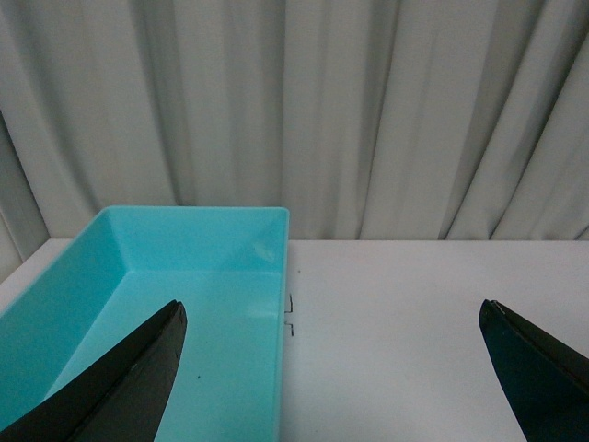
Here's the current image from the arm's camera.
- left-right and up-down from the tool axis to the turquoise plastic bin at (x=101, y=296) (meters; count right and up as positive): [-0.249, -0.235]
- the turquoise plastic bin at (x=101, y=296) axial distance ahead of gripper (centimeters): 27.4
